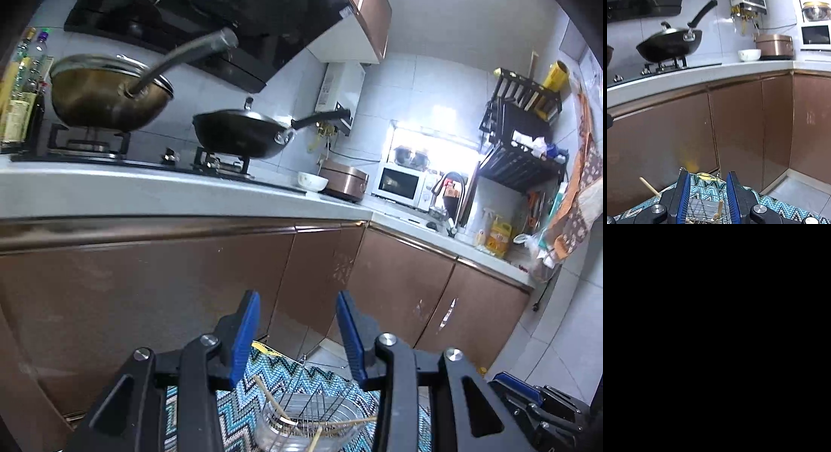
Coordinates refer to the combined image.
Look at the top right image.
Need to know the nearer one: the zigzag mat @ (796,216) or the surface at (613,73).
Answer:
zigzag mat @ (796,216)
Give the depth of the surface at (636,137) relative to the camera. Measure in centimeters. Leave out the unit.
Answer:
43.4
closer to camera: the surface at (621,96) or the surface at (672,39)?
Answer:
surface at (621,96)
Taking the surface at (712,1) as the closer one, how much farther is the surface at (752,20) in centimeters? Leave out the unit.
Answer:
93.3
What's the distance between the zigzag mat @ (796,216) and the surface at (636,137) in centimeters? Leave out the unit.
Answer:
47.5
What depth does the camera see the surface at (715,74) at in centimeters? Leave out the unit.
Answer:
56.9
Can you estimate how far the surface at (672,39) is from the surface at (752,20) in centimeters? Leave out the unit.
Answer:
110.7
